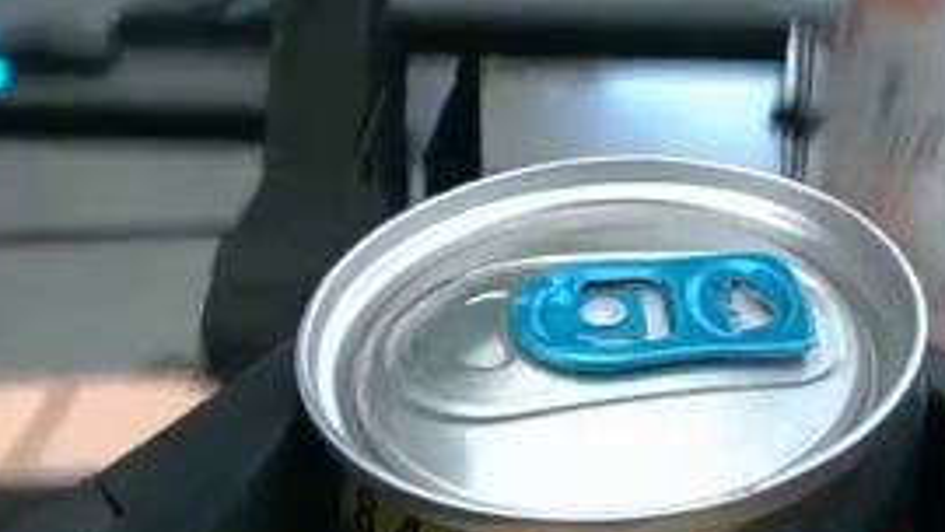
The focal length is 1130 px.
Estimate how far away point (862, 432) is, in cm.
7.9
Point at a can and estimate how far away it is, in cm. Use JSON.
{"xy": [610, 341], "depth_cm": 9.1}
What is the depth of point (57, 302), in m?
2.372
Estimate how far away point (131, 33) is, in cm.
100.7
